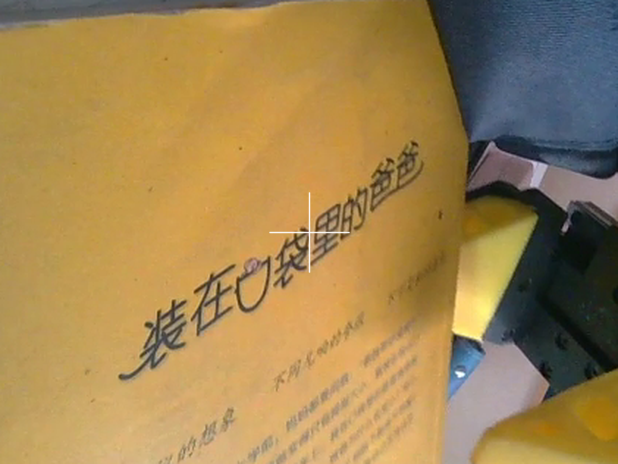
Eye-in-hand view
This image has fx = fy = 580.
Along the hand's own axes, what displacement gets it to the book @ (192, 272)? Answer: 29 mm to the left / 20 mm up / 7 mm forward
